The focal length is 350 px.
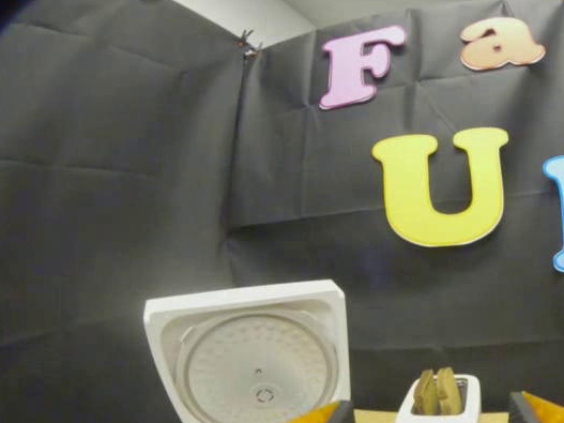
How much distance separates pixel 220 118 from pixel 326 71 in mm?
398

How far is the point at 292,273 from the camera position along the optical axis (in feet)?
3.12

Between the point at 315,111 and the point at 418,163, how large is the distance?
40.7cm

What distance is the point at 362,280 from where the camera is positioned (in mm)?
833

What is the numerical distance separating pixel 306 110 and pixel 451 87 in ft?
1.48

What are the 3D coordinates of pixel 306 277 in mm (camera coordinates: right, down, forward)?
(64, 204, 922)

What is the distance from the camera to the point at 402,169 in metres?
0.82

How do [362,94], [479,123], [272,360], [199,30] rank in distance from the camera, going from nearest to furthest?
[272,360] < [479,123] < [362,94] < [199,30]

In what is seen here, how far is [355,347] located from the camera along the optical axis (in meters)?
0.81

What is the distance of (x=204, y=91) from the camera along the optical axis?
1.13 meters

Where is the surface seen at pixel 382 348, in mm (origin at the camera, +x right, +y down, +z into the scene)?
(237, 396, 774)

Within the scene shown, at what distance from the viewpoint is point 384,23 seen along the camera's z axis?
3.297 ft

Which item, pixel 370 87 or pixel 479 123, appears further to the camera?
pixel 370 87

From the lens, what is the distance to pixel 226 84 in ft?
3.97

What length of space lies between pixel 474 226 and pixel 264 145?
717mm

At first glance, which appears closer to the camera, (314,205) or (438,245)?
(438,245)

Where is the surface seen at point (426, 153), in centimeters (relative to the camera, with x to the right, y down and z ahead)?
(35.4, -17.4, 79.8)

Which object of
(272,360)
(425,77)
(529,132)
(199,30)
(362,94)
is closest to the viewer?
(272,360)

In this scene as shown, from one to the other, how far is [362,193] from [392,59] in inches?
19.82

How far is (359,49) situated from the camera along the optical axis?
1018mm

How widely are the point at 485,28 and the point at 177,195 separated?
1.07m

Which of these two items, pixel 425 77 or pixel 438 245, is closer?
pixel 438 245

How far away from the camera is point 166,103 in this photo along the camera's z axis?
1.00 m
